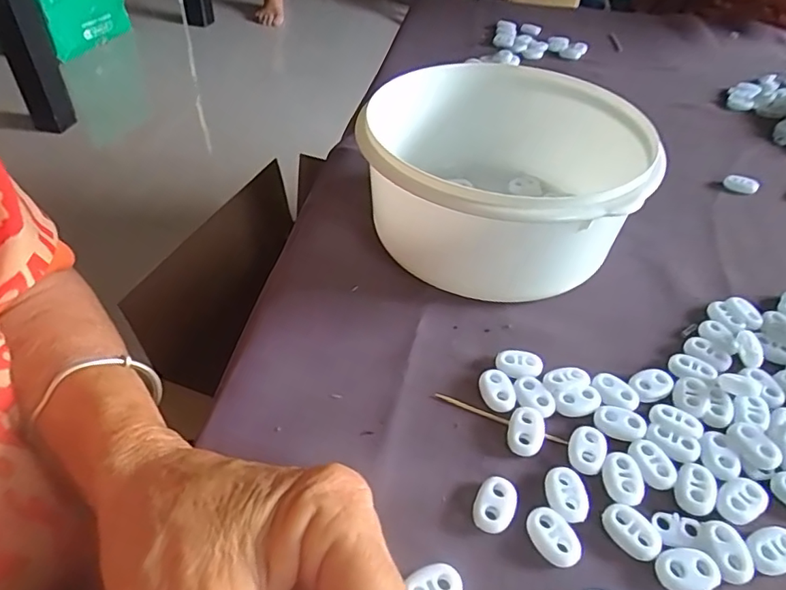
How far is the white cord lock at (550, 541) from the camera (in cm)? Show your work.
Edge pixels: (532, 510), (574, 565)
True span ≈ 2.7 cm
Span in the image = √((574 - 532)² + (565 - 510)²) = 69 px
Focal length ≈ 540 px
Depth = focal length × true span / span in the image = 540 × 2.7 / 69 = 21.1 cm
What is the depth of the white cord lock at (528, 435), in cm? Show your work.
Edge pixels: (525, 407), (525, 457)
True span ≈ 2.3 cm
Span in the image = 457 - 407 = 50 px
Depth = focal length × true span / span in the image = 540 × 2.3 / 50 = 24.8 cm
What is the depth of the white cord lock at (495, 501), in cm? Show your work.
Edge pixels: (495, 476), (495, 534)
True span ≈ 2.3 cm
Span in the image = 534 - 476 = 58 px
Depth = focal length × true span / span in the image = 540 × 2.3 / 58 = 21.4 cm
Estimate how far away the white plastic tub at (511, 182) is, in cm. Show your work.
Edge pixels: (361, 151), (666, 153)
True span ≈ 18.3 cm
Span in the image = √((666 - 361)² + (153 - 151)²) = 305 px
Depth = focal length × true span / span in the image = 540 × 18.3 / 305 = 32.4 cm
